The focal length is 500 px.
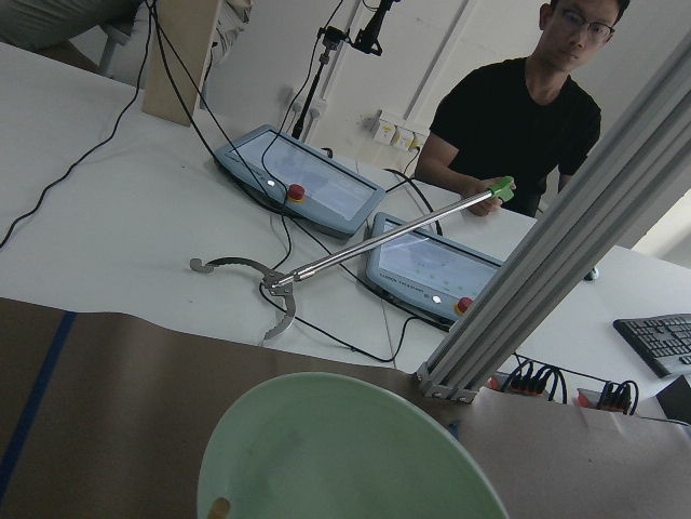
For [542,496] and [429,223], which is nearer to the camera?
[542,496]

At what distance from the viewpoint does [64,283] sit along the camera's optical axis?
0.618 metres

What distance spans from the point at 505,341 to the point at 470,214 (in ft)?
2.342

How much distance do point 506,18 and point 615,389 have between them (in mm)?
1930

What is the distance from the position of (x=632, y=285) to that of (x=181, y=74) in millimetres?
1143

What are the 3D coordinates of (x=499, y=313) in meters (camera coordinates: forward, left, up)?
(0.489, -0.150, -0.050)

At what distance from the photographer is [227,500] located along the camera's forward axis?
276mm

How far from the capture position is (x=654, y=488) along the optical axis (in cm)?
59.3

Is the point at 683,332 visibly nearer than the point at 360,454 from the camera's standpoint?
No

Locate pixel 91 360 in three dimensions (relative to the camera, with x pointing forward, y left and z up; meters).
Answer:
(0.444, 0.226, -0.088)

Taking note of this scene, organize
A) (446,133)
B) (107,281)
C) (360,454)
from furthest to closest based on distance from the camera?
1. (446,133)
2. (107,281)
3. (360,454)

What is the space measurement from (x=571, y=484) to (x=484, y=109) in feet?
3.708

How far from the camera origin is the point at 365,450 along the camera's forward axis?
26.4cm

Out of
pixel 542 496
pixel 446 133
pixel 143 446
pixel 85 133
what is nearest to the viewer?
pixel 143 446

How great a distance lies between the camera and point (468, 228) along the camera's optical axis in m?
1.130

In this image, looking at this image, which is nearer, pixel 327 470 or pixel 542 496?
pixel 327 470

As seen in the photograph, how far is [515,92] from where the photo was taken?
1.423 meters

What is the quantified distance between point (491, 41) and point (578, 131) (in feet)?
3.434

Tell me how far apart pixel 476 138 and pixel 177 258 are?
1017 mm

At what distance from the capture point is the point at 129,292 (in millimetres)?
646

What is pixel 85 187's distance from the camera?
0.757 metres

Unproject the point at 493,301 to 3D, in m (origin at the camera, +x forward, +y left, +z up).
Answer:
(0.478, -0.141, -0.038)

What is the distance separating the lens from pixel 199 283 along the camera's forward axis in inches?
27.77
